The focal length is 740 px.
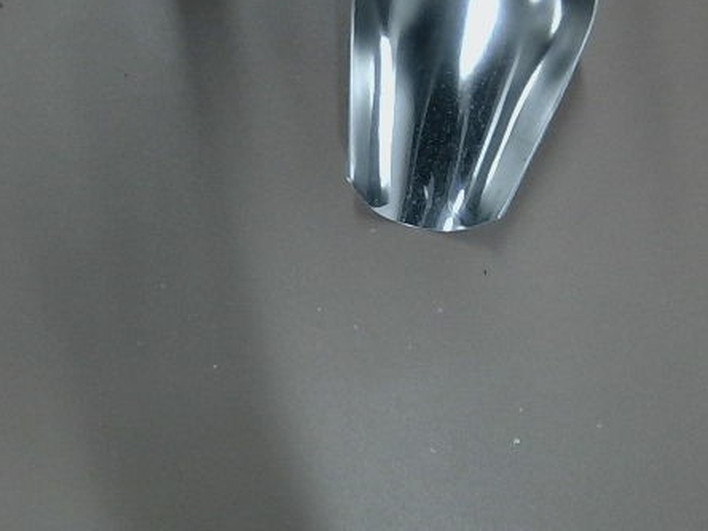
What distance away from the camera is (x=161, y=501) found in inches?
13.52

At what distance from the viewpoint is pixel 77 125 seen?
332mm

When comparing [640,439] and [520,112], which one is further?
[640,439]

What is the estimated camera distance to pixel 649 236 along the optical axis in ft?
1.098

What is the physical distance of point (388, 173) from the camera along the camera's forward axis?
0.320m

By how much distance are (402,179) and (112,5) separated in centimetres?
15.2

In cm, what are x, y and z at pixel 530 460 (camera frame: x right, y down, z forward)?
(8.1, 9.0, 34.2)

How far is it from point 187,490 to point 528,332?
0.568 ft

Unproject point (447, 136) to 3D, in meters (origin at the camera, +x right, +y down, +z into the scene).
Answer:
(0.040, -0.055, 0.312)

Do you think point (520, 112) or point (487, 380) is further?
point (487, 380)

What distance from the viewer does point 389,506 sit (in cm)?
34.3

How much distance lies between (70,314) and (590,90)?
257mm

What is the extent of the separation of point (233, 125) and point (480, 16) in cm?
11.8

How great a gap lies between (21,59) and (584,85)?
0.833 feet

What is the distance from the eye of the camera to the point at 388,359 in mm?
339

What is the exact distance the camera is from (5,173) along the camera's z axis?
0.334 m

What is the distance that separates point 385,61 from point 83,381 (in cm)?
19.8

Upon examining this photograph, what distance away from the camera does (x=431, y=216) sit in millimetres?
322

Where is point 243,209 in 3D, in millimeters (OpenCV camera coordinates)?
(-50, -25, 334)

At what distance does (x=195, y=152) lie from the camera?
1.091 ft
